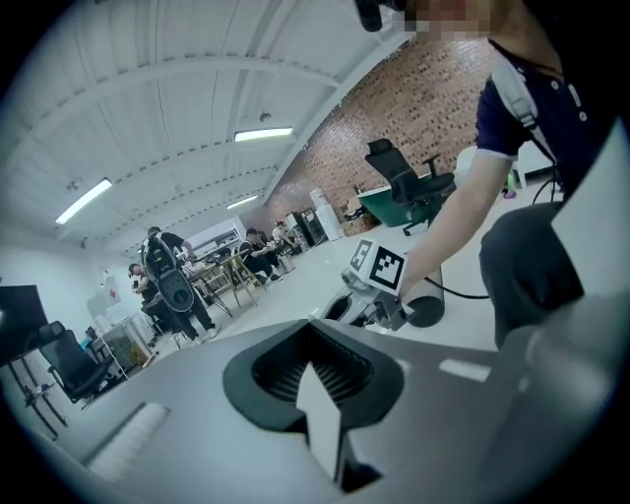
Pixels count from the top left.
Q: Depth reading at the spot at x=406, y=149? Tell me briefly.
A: The camera is 186 centimetres from the spot at x=406, y=149.
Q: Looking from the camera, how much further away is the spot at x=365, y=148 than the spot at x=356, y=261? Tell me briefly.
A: Roughly 209 centimetres farther from the camera.
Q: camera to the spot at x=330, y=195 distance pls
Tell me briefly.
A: Roughly 350 centimetres from the viewpoint.
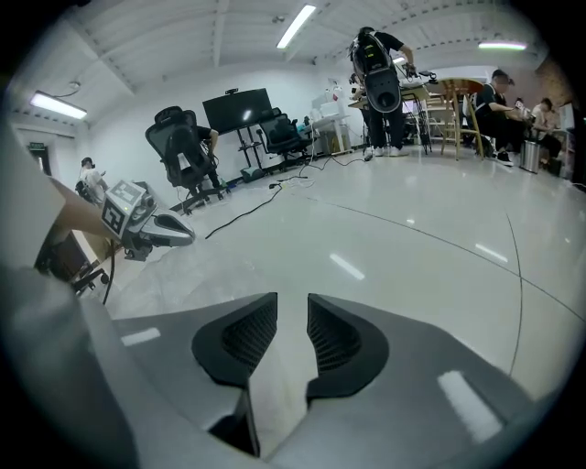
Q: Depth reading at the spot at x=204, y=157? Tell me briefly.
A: The camera is 120 centimetres from the spot at x=204, y=157.
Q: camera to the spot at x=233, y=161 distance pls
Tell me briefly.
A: Roughly 255 centimetres from the viewpoint.
